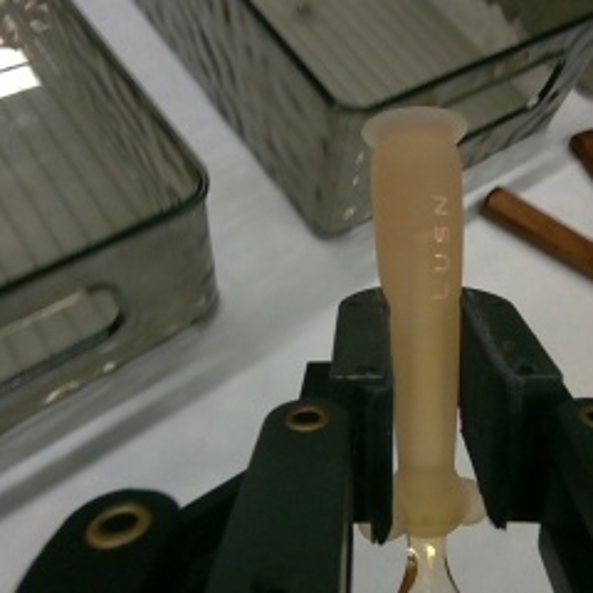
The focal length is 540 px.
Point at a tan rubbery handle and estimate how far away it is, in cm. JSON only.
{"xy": [411, 134], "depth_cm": 9.5}
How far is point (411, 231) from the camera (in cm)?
9.3
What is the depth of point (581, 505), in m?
0.061
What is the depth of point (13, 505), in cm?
16.6
